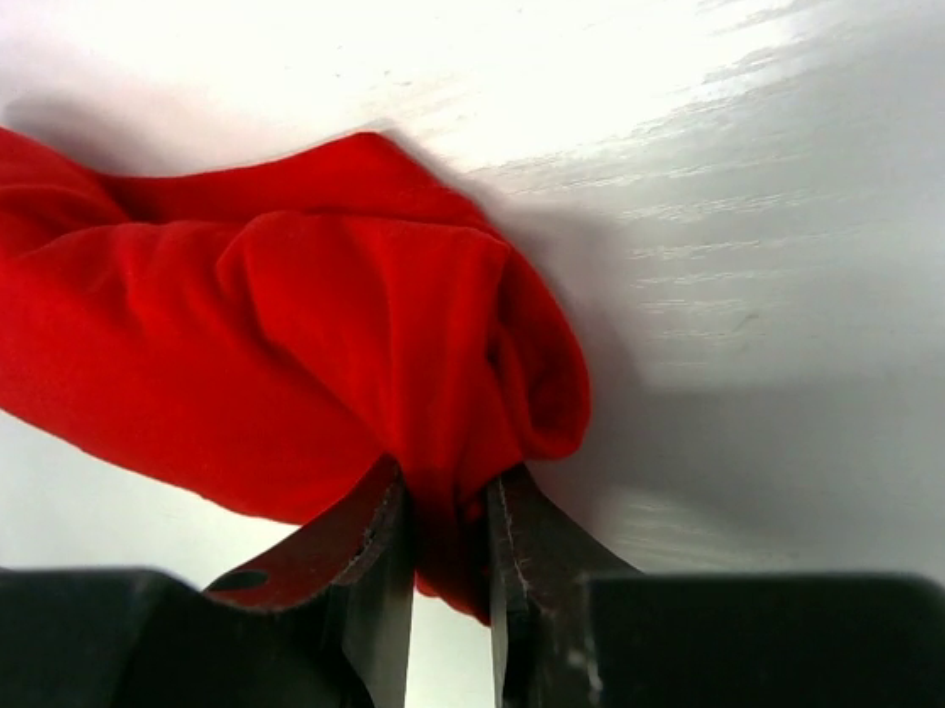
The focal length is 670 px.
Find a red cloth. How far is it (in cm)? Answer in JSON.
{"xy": [243, 332], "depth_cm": 14.3}
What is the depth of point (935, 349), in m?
0.104
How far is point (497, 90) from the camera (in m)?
0.130
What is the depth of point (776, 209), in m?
0.110
